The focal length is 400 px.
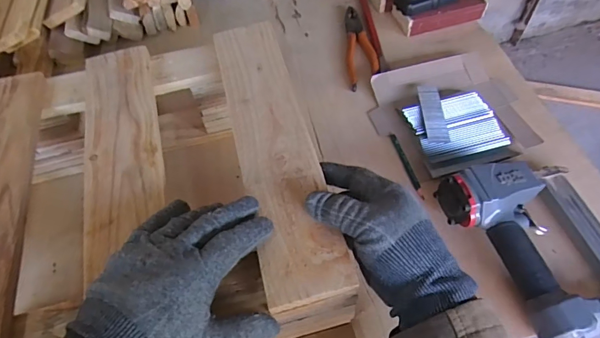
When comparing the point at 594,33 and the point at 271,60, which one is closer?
the point at 271,60

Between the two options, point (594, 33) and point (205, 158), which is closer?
point (205, 158)

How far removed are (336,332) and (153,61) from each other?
39.2cm

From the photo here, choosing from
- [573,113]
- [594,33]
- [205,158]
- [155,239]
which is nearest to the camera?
[155,239]

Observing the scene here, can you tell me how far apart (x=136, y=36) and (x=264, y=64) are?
354 mm

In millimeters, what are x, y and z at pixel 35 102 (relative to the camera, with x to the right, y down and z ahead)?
(-308, -78, 464)

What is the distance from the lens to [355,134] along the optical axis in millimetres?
569

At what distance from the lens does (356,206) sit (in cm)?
33.4

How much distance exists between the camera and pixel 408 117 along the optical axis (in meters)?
0.55

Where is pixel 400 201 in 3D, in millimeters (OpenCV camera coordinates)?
(86, 28, 338)

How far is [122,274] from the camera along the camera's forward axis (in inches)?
11.16

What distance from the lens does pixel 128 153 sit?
40.4 cm

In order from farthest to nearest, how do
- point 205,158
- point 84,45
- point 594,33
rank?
point 594,33
point 84,45
point 205,158

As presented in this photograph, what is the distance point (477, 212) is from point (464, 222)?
1.9 cm

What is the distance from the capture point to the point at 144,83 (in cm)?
46.0

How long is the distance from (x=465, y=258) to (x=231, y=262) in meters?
0.30

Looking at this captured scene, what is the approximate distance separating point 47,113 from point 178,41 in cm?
31.2

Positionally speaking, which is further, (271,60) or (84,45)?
(84,45)

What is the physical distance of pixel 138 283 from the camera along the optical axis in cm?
27.2

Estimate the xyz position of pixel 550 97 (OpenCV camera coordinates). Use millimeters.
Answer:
(798, -227, 1268)

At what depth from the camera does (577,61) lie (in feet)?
4.50

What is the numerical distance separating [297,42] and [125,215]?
1.450 feet

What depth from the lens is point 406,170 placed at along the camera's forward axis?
529 mm
